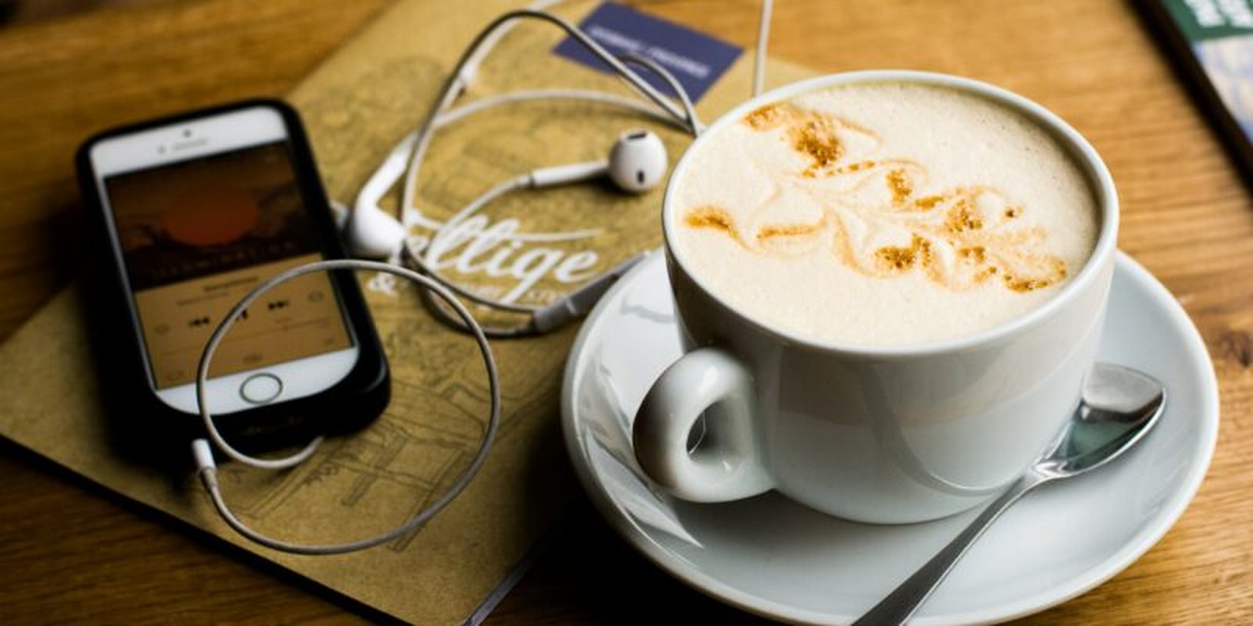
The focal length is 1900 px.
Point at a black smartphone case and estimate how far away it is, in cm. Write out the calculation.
Position in the image: (129, 343)
Edge pixels: (75, 165), (348, 431)
Size in pixels = √((348 - 75)² + (431 - 165)²) = 381 px
Physical size ≈ 10.3 cm
Depth = focal length · physical size / size in pixels = 1900 · 10.3 / 381 = 51.4 cm
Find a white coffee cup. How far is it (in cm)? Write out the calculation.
Position in the image: (868, 390)
Edge pixels: (638, 446), (1103, 310)
Size in pixels = √((1103 - 638)² + (446 - 310)²) = 484 px
Physical size ≈ 11.0 cm
Depth = focal length · physical size / size in pixels = 1900 · 11.0 / 484 = 43.2 cm
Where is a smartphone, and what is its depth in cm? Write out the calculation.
Position in the image: (221, 251)
Edge pixels: (149, 122), (312, 417)
Size in pixels = √((312 - 149)² + (417 - 122)²) = 337 px
Physical size ≈ 9.6 cm
Depth = focal length · physical size / size in pixels = 1900 · 9.6 / 337 = 54.1 cm
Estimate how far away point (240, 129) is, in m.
0.579
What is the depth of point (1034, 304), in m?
0.425
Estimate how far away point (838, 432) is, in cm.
43.0
